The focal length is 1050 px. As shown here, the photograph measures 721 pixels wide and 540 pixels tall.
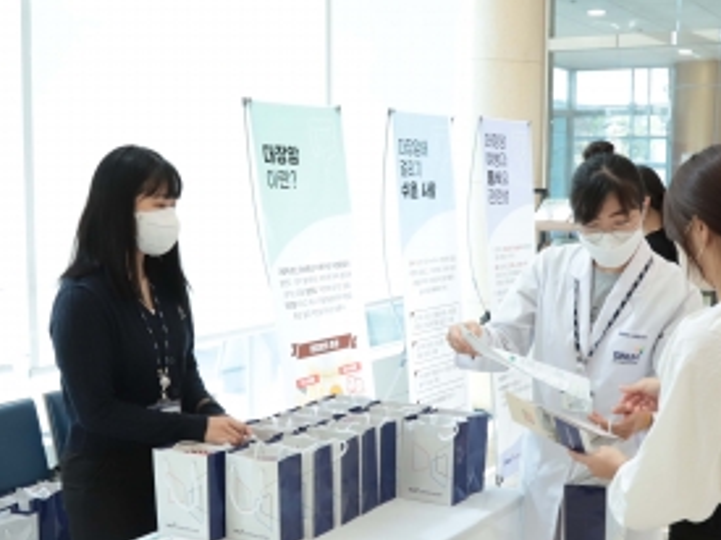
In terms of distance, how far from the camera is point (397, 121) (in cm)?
422

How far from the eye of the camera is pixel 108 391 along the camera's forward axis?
2.33 metres

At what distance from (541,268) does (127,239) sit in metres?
1.11

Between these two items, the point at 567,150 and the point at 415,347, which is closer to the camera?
the point at 415,347

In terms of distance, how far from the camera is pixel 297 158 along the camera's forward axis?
146 inches

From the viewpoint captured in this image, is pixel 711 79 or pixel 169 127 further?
pixel 711 79

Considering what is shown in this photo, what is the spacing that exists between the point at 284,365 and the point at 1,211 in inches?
48.9

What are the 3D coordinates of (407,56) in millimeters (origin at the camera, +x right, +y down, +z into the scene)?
(276, -1267, 6370)

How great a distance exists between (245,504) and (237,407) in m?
3.42

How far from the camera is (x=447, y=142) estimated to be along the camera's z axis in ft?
14.8

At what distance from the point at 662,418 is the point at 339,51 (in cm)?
428

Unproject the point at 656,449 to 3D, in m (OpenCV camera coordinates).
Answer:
(0.50, 0.31, 1.80)

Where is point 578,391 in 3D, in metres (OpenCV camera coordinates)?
(0.49, 0.27, 2.36)

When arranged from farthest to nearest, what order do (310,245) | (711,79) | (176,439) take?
(711,79)
(310,245)
(176,439)

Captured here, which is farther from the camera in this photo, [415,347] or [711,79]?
[711,79]

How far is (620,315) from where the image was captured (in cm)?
263

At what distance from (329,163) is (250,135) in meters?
0.43

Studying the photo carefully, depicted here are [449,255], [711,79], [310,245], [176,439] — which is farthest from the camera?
[711,79]

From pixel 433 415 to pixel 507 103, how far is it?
4.25m

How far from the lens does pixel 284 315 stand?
364 cm

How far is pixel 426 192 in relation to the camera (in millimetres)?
4394

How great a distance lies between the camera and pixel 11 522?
3.29m

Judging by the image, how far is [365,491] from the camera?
251 centimetres
